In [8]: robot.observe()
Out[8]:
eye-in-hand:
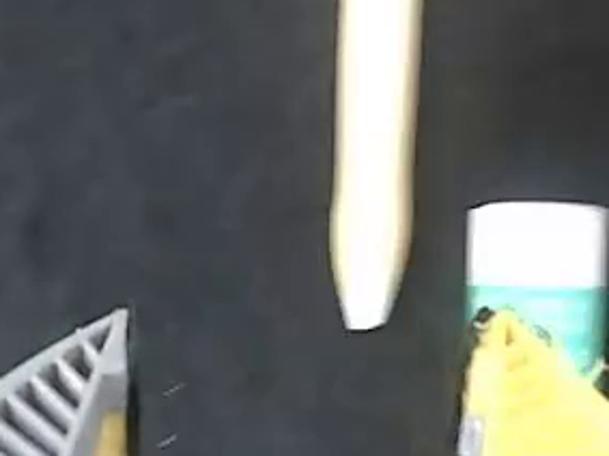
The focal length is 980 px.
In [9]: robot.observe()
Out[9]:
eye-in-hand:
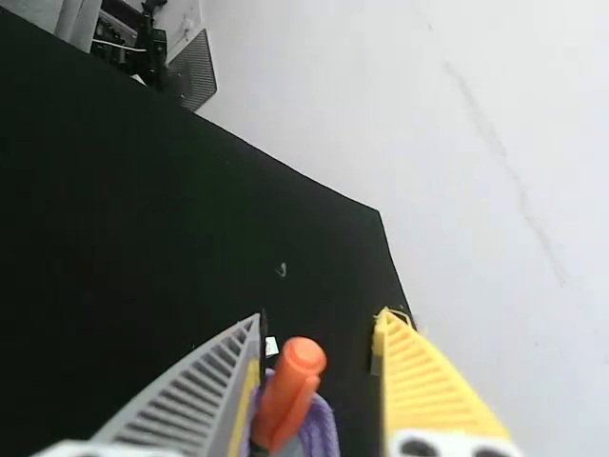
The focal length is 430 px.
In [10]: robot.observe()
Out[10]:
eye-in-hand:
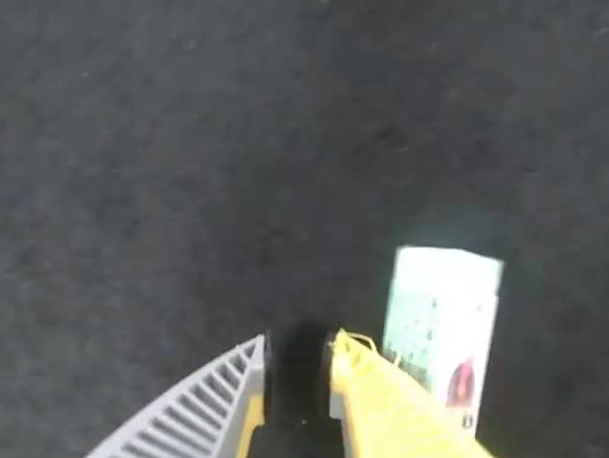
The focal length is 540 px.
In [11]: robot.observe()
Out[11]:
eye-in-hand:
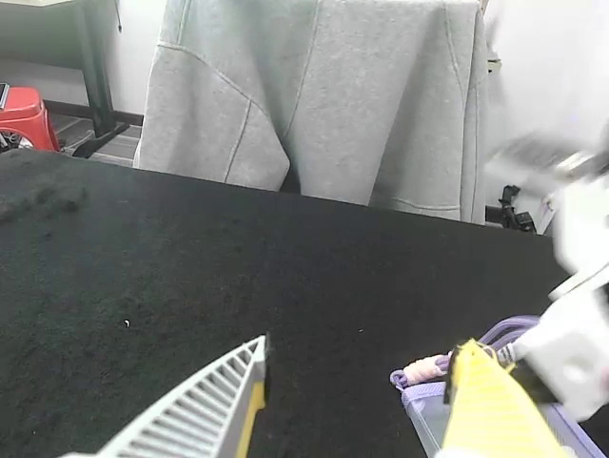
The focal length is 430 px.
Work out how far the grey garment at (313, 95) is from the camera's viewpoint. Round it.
approx. 66 cm
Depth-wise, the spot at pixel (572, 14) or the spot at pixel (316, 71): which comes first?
the spot at pixel (316, 71)
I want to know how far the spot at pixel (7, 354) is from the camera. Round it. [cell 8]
approx. 19 cm
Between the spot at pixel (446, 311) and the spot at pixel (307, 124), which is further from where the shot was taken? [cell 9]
the spot at pixel (307, 124)
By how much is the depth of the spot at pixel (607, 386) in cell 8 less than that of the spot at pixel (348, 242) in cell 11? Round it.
31 cm
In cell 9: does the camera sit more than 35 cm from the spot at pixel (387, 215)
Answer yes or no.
yes
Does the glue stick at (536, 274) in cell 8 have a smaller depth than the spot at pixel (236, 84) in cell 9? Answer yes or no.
yes
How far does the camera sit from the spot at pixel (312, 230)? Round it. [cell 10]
approx. 14 cm
